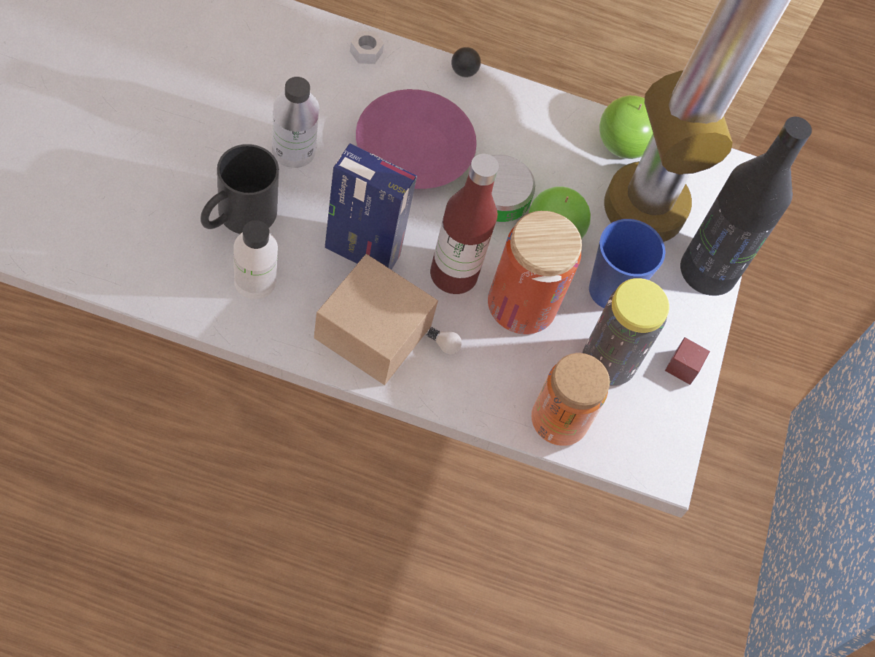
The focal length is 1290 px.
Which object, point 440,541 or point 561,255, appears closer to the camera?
point 561,255

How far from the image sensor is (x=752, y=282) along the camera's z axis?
241.1 cm

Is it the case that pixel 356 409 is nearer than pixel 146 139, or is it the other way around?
pixel 146 139

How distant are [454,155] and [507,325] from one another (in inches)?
10.08

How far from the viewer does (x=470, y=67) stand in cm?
170.7

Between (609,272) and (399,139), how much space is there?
34.5 cm

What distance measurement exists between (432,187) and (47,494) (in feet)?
2.840

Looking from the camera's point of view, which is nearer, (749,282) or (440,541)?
(440,541)

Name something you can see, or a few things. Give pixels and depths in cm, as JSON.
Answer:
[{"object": "nut", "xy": [369, 41], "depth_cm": 173.1}, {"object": "box", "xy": [368, 207], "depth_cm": 146.4}]

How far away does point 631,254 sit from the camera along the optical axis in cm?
158.0

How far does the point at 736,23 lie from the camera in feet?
4.342

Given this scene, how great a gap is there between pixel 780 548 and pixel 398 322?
0.919 meters

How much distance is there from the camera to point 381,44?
1.717 m

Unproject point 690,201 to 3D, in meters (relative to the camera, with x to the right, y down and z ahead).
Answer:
(0.324, -0.162, 1.647)

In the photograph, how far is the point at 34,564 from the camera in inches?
78.23

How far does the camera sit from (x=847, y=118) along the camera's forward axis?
263.0 cm

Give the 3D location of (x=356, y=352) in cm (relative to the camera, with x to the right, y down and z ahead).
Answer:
(-9.3, 2.8, 148.3)

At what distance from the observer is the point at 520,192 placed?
1.617 meters
